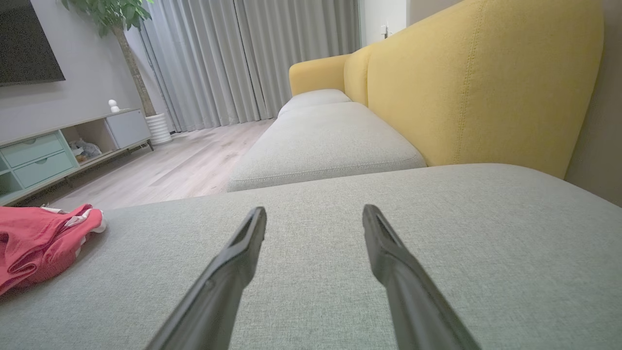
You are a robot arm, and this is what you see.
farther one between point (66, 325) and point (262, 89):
Point (262, 89)
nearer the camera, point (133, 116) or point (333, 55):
Point (133, 116)
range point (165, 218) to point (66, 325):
0.2 m
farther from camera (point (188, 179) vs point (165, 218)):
Point (188, 179)
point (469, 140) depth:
0.5 m
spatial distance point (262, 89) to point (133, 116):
1.7 m
